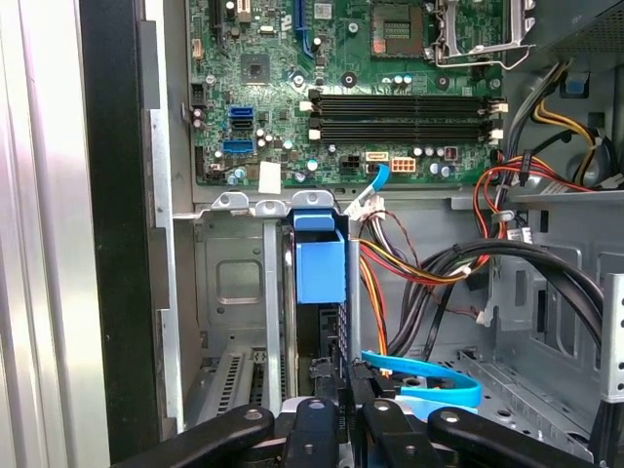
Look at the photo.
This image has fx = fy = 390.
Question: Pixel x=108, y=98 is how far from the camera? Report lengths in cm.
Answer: 13.7 cm

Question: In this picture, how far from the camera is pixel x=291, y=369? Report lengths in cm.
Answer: 17.4 cm

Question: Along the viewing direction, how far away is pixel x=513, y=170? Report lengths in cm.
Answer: 28.4 cm

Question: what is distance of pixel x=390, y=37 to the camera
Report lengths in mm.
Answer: 301 mm

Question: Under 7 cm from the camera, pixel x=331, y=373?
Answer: no

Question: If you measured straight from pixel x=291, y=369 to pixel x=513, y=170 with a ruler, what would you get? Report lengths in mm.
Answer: 222 mm

